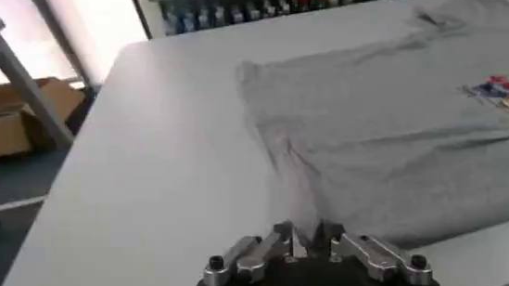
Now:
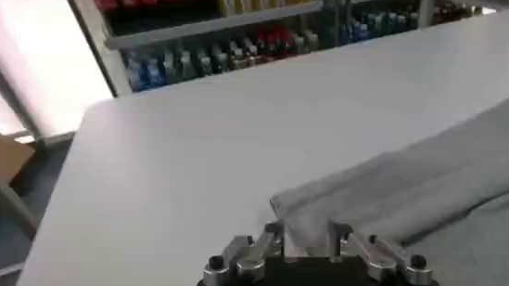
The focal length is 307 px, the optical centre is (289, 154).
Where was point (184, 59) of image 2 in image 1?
[218, 14]
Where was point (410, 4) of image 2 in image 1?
out of view
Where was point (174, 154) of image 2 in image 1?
[190, 89]
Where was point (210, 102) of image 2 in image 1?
[228, 49]
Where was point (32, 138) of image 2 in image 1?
[83, 84]
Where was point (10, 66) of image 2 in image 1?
[65, 15]
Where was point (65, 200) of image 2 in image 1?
[99, 118]
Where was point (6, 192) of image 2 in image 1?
[59, 126]
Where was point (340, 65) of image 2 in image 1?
[356, 21]
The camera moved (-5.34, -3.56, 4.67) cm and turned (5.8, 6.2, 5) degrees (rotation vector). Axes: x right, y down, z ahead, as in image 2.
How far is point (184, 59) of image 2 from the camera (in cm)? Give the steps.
Same point in image 1: (218, 14)
Lens distortion: small
Without the rotation = (218, 14) rotated by (-5.8, -6.2, -5) degrees = (175, 54)
Disparity in x = 175 − 184 = -9 px, too small to triangulate
Depth by eye ≈ 126.9 cm
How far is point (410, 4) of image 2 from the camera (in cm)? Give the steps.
Same point in image 1: out of view, so can't triangulate
Depth by eye ≈ 164.5 cm
